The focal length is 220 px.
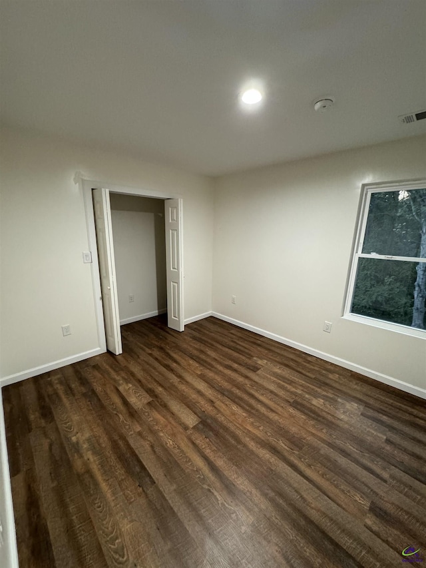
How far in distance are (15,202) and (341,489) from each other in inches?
136

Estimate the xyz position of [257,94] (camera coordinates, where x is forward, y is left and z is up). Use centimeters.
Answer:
(140, -28, 121)

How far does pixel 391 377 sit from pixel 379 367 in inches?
5.1

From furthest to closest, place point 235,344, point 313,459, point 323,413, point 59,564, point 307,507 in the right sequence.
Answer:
point 235,344 → point 323,413 → point 313,459 → point 307,507 → point 59,564

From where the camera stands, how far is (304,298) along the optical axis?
2889 mm

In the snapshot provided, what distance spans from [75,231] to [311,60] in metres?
2.49

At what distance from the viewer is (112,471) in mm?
1476

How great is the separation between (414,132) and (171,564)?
3.38 m

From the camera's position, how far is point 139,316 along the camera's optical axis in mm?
3977

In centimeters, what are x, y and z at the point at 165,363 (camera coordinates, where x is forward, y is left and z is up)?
(267, 58, -97)

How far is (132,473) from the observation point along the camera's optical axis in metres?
1.47

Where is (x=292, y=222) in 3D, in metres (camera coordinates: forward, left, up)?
(2.87, -1.04, 0.80)

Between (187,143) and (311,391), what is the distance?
2.83 meters

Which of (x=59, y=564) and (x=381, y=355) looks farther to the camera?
(x=381, y=355)

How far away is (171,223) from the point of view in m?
3.24

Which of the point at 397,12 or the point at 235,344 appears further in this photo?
the point at 235,344

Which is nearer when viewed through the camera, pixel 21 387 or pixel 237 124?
pixel 237 124

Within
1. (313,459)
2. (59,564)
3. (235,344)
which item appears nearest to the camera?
(59,564)

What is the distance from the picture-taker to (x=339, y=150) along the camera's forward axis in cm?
233

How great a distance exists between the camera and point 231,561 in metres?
1.08

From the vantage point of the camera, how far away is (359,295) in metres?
2.56

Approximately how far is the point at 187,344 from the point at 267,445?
1.69 m

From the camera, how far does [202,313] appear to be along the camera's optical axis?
4.11 meters
